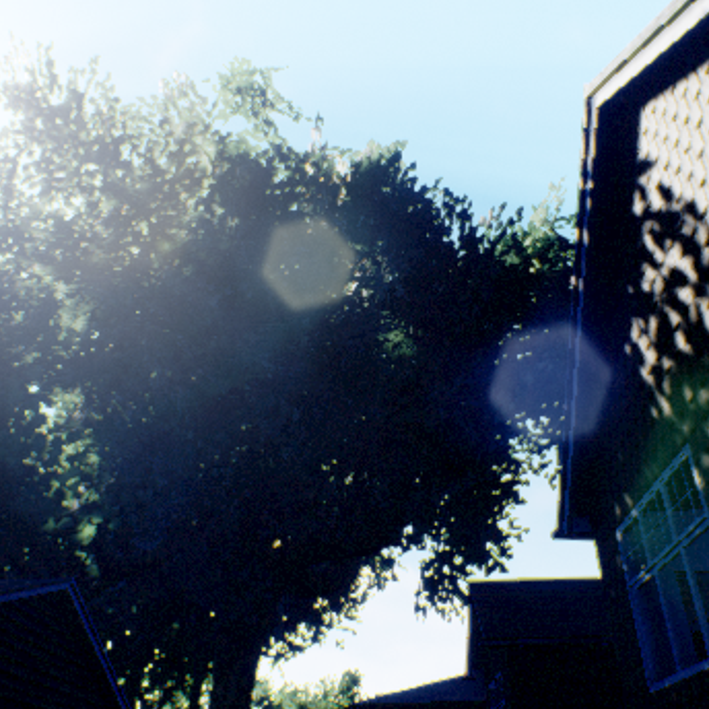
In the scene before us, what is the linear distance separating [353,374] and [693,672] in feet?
62.4

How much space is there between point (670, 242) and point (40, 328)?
870 inches

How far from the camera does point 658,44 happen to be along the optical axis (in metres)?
6.56

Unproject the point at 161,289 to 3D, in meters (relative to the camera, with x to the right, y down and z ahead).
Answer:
(-7.21, -2.59, 25.85)

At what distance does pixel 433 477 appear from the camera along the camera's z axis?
105 ft

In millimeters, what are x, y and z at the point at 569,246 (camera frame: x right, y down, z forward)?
(10229, -5170, 29953)

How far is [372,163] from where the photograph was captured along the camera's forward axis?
1086 inches

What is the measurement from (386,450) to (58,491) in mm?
11551

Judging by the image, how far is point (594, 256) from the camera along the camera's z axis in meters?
9.47

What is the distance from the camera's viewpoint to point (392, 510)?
85.9ft

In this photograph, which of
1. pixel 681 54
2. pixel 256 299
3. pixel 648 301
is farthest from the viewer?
pixel 256 299

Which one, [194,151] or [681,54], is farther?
[194,151]

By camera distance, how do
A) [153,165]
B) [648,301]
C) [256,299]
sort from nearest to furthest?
[648,301] < [153,165] < [256,299]

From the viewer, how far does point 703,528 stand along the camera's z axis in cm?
683

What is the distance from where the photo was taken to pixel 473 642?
2276 centimetres

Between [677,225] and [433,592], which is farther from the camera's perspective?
[433,592]

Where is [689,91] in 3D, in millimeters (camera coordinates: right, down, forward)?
(3671, -2883, 6730)

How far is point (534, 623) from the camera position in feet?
63.7

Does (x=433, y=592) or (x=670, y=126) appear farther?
(x=433, y=592)

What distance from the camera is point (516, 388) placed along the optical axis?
2557cm

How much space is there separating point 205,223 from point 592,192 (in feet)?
54.2

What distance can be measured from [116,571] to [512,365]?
15.8 m

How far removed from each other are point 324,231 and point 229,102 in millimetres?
7902
